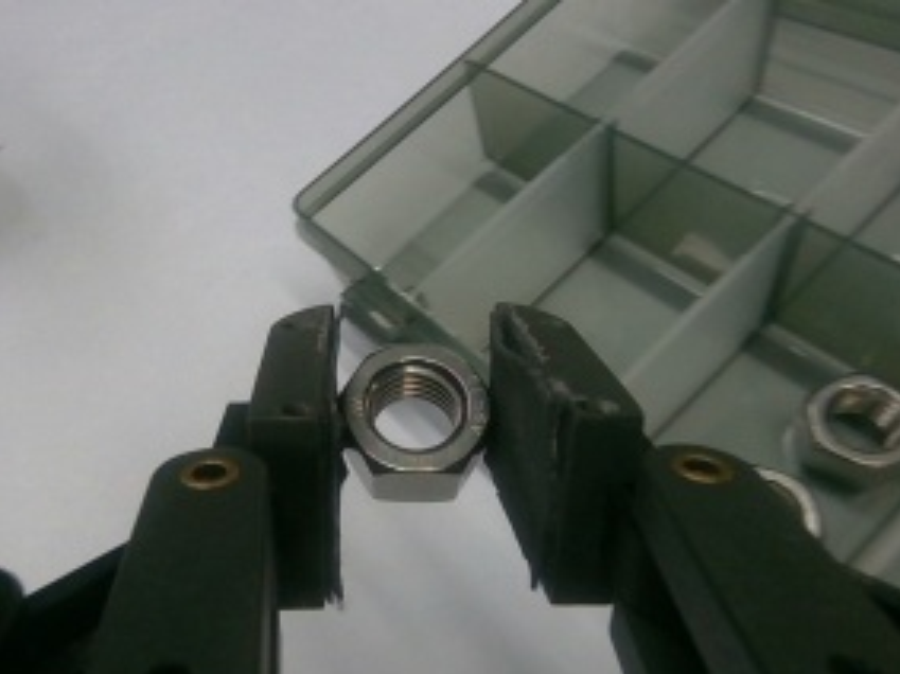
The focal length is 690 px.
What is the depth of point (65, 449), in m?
0.222
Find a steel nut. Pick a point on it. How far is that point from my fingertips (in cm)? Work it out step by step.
Where the fingertips would meet: at (419, 421), depth ≈ 11.2 cm
Steel nut: at (860, 430), depth ≈ 15.0 cm
Forward = object depth − fingertip depth = 15.0 − 11.2 = 3.8 cm
Right of the fingertips ≈ 10.0 cm
Down from the fingertips ≈ 0.4 cm
Total distance = √(forward² + right² + down²) = √(3.8² + 10.0² + 0.4²) = 10.7 cm
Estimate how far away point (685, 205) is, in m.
0.162
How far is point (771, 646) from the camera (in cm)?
5.0
